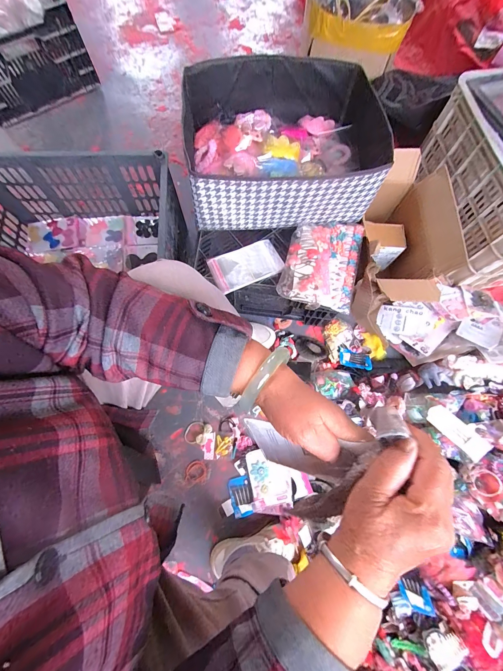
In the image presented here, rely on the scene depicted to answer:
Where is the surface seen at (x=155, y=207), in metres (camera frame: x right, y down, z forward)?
(-0.288, -0.383, 0.845)

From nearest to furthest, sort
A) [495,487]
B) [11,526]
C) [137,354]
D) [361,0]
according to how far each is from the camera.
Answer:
1. [11,526]
2. [137,354]
3. [495,487]
4. [361,0]

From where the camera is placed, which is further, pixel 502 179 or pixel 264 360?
pixel 502 179

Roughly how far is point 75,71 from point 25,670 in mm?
1603

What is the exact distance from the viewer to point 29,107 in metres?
1.066

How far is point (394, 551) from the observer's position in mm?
201

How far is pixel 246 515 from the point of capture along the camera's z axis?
69.7cm

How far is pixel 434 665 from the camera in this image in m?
0.581

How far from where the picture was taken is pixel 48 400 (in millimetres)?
233

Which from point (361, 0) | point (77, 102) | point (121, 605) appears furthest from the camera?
point (77, 102)

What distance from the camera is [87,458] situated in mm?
230

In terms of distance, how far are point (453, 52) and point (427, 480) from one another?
159.4 centimetres

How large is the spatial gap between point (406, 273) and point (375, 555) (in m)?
0.771

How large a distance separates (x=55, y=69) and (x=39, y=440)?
1481 mm

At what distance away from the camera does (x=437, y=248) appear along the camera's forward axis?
707 mm

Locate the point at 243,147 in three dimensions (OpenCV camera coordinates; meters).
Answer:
(-0.019, -0.442, 0.667)

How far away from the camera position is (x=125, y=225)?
33.29 inches

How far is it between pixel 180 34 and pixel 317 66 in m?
0.934

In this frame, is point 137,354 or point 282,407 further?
point 137,354

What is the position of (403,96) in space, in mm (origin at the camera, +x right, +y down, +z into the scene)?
(485, -760, 900)

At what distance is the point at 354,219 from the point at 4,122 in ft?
4.484

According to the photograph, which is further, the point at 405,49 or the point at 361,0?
the point at 405,49

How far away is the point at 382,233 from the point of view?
0.771 metres
